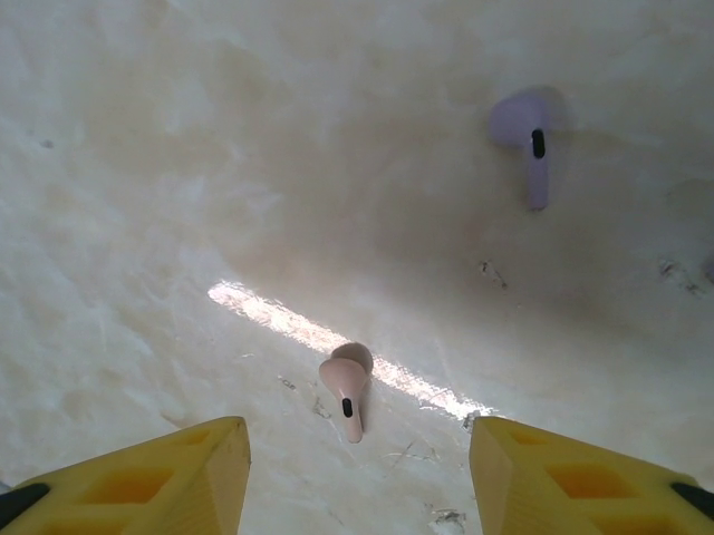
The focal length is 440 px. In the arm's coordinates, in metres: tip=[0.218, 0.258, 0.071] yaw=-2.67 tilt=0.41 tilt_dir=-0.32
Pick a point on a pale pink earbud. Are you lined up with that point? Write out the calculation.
Pale pink earbud: pixel (343, 376)
Spot straight below the gripper: (410, 346)
Offset right in the image ≈ -0.022 m
Offset up in the image ≈ -0.010 m
Image right, in the arm's axes = (cos(yaw), sin(yaw)) = (cos(-2.67), sin(-2.67)) = (-0.891, -0.454)
Image up, in the arm's axes = (-sin(yaw), cos(yaw)) = (0.454, -0.891)
Move = offset right * image right + offset up * image up = -0.022 * (-0.891, -0.454) + (-0.010) * (0.454, -0.891) = (0.015, 0.019) m
New position = tip + move = (0.218, 0.258) + (0.015, 0.019) = (0.233, 0.277) m
Distance to move = sqrt(0.015^2 + 0.019^2) = 0.024 m
Lined up (within 0.02 m)? 0.024 >= 0.02, so no
